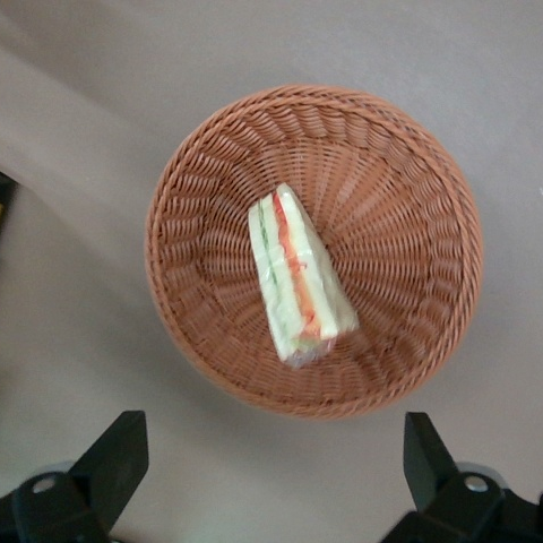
Input: Would rotating the camera to the right push the basket near (422,215) further from the centre of view?
a: yes b: no
Output: b
Input: Would a gripper entering from the right border of the photo reach the basket near (422,215) sooner than one entering from the left border?
a: no b: yes
Output: b
